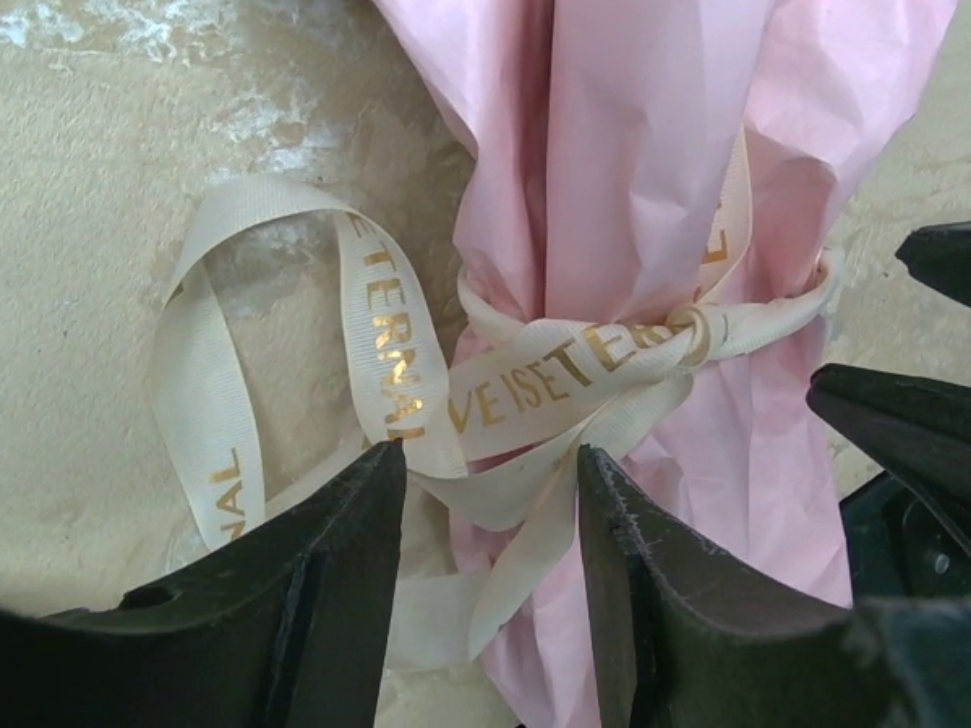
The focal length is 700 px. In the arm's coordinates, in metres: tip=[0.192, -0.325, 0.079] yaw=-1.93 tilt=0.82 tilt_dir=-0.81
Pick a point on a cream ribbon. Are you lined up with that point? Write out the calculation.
Cream ribbon: pixel (560, 375)
Going straight down, the gripper lands at: (461, 440)
Error right in the picture: about 0.011 m
Error up in the picture: about 0.018 m
Picture right, in the arm's axes = (cos(yaw), sin(yaw)) = (cos(-1.93), sin(-1.93)) = (-0.352, -0.936)
Picture up, in the arm's axes = (-sin(yaw), cos(yaw)) = (0.936, -0.352)
Move = error right * picture right + error up * picture up = 0.011 * (-0.352, -0.936) + 0.018 * (0.936, -0.352) = (0.013, -0.017) m
New position = tip + move = (0.192, -0.325) + (0.013, -0.017) = (0.205, -0.342) m
Distance to move = sqrt(0.013^2 + (-0.017)^2) = 0.021 m
Lined up (within 0.02 m)? 0.021 >= 0.02, so no
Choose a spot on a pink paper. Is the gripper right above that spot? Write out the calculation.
Pink paper: pixel (641, 112)
Going straight down, the gripper lands at: (461, 440)
Error right in the picture: about 0.017 m
Error up in the picture: about 0.068 m
Picture right, in the arm's axes = (cos(yaw), sin(yaw)) = (cos(-1.93), sin(-1.93)) = (-0.352, -0.936)
Picture up, in the arm's axes = (-sin(yaw), cos(yaw)) = (0.936, -0.352)
Move = error right * picture right + error up * picture up = 0.017 * (-0.352, -0.936) + 0.068 * (0.936, -0.352) = (0.058, -0.040) m
New position = tip + move = (0.192, -0.325) + (0.058, -0.040) = (0.250, -0.365) m
Distance to move = sqrt(0.058^2 + (-0.040)^2) = 0.070 m
Lined up (within 0.02 m)? 0.070 >= 0.02, so no
